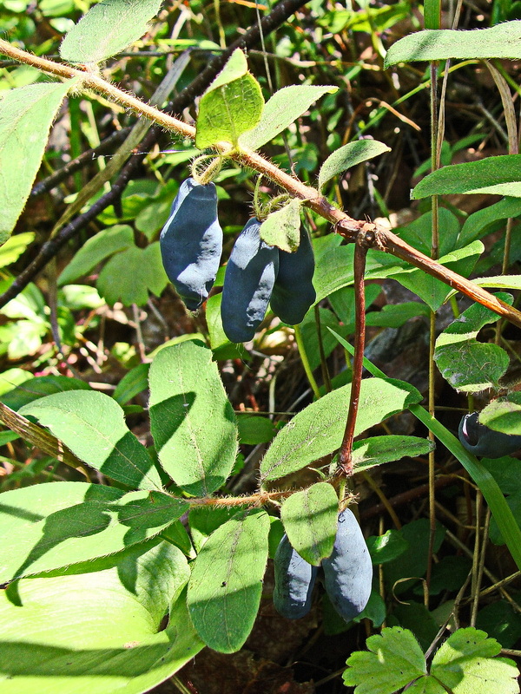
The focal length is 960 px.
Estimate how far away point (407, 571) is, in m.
0.21
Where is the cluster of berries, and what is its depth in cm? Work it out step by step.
Pixel: (241, 270)
Edge pixels: (168, 219), (304, 315)
Size in pixels = sqrt((304 - 168)**2 + (315 - 219)**2) = 166 px
True size ~ 2.7 cm
Distance = focal length * true size / size in pixels = 960 * 2.7 / 166 = 15.6 cm
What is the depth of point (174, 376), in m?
0.20
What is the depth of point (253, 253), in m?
0.15
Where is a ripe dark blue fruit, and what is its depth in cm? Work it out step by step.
Pixel: (192, 242)
Edge pixels: (190, 310), (194, 180)
Size in pixels = sqrt((194 - 190)**2 + (310 - 180)**2) = 130 px
True size ~ 2.1 cm
Distance = focal length * true size / size in pixels = 960 * 2.1 / 130 = 15.5 cm
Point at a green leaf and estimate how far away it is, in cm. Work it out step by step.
Pixel: (332, 425)
Edge pixels: (260, 465), (406, 383)
Size in pixels = sqrt((406 - 260)**2 + (465 - 383)**2) = 167 px
True size ~ 3.1 cm
Distance = focal length * true size / size in pixels = 960 * 3.1 / 167 = 17.8 cm
